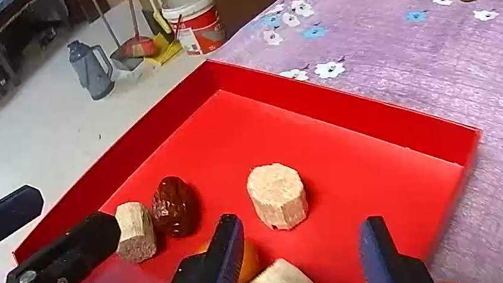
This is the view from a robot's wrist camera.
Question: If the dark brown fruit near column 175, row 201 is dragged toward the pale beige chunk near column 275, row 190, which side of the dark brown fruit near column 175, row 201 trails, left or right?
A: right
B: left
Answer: B

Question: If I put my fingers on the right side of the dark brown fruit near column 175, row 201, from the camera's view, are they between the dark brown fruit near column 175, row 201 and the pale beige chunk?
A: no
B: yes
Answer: B

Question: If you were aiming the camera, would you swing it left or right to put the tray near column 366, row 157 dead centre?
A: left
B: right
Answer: B

